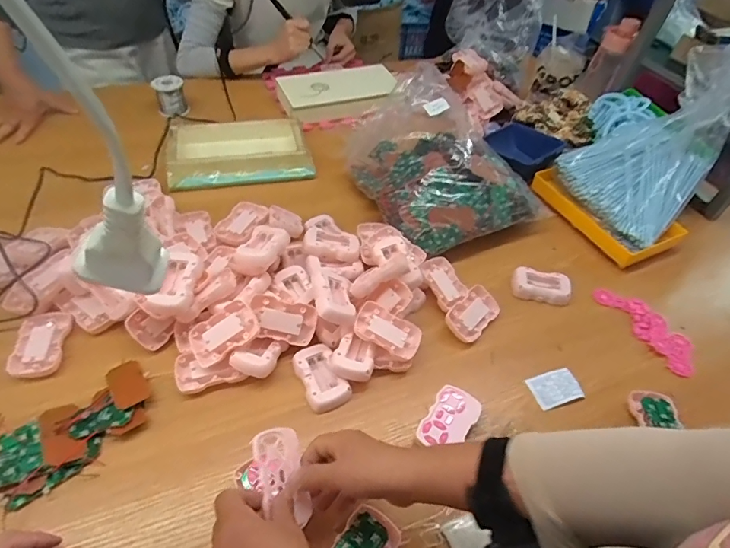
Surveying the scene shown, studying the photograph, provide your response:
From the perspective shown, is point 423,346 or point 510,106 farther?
point 510,106

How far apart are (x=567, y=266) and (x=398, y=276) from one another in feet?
1.208

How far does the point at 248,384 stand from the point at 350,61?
1.009 metres

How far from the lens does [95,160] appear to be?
0.986m

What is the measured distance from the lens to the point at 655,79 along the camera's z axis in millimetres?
1602

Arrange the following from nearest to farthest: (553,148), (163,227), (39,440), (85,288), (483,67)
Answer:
(39,440)
(85,288)
(163,227)
(553,148)
(483,67)

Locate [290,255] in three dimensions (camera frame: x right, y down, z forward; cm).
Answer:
(-12.5, -3.1, 73.7)

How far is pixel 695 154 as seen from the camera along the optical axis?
34.14 inches

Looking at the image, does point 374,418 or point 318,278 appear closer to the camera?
point 374,418

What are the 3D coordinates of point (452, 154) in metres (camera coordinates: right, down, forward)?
(0.155, -0.212, 0.778)

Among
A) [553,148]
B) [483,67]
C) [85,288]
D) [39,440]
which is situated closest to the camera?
[39,440]

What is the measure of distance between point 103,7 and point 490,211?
1032 mm

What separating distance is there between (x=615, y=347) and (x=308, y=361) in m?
0.471

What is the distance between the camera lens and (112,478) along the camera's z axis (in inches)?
19.56

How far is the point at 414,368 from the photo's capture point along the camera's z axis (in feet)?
1.997

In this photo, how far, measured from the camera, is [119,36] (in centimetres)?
112.7

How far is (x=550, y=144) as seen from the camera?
979 mm

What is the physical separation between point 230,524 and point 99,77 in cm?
125.0

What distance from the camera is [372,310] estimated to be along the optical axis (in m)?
0.612

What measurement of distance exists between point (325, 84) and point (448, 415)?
84.0 centimetres

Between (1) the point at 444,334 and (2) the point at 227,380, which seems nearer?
(2) the point at 227,380

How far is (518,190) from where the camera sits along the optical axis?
2.613 feet

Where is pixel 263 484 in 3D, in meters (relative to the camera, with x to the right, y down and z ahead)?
(-0.096, 0.199, 0.413)
